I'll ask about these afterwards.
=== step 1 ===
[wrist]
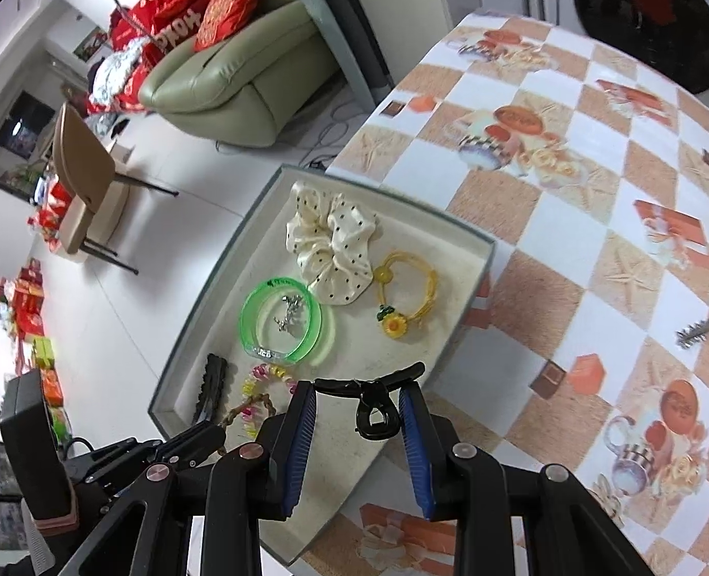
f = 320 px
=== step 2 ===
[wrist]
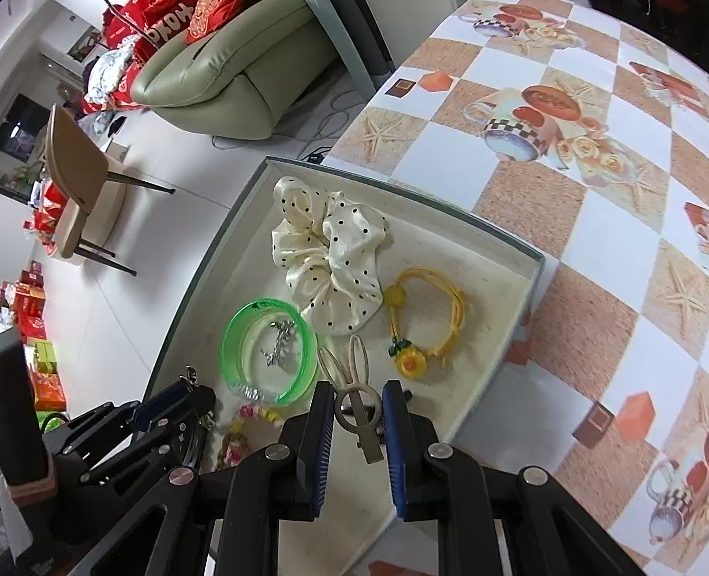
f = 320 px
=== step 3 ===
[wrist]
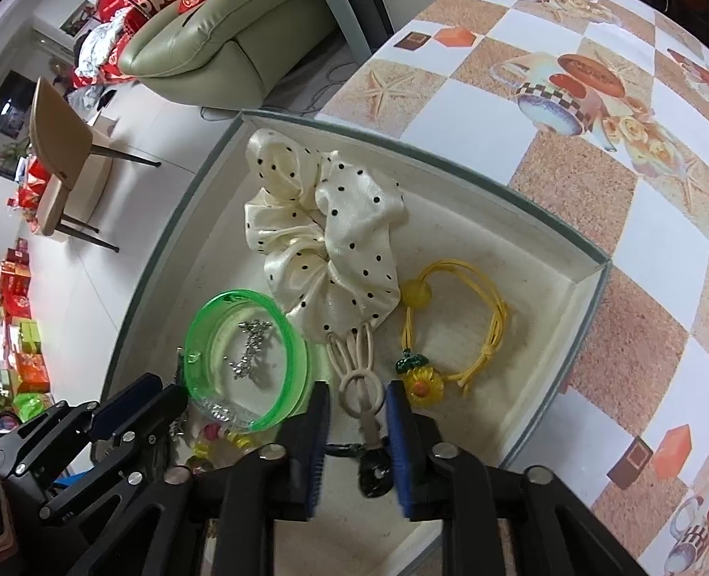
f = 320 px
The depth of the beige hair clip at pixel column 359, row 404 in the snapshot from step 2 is 119 mm.
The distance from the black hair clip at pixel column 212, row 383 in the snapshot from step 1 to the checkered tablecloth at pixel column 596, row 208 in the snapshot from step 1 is 382 mm.
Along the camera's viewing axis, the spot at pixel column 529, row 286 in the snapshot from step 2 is 141 mm out.
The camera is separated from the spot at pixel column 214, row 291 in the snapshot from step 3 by 183 mm.
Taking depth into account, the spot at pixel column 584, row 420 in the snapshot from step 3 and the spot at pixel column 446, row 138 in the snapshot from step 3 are 162 mm apart.
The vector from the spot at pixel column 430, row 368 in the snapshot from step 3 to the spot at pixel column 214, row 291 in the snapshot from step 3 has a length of 135 mm.
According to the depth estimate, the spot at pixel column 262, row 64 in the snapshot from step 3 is 690 mm from the camera.
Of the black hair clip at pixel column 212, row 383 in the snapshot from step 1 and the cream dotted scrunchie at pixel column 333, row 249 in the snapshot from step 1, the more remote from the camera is the black hair clip.
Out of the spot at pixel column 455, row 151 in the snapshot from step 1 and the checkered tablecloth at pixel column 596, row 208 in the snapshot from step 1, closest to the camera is the checkered tablecloth at pixel column 596, row 208 in the snapshot from step 1.
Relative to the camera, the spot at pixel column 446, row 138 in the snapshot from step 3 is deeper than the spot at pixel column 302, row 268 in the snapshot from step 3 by 22 mm.
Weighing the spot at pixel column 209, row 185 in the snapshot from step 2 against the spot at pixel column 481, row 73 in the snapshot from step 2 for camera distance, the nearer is the spot at pixel column 481, row 73 in the snapshot from step 2.
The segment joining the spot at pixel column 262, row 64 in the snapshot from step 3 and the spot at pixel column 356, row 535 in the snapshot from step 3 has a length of 971 mm.
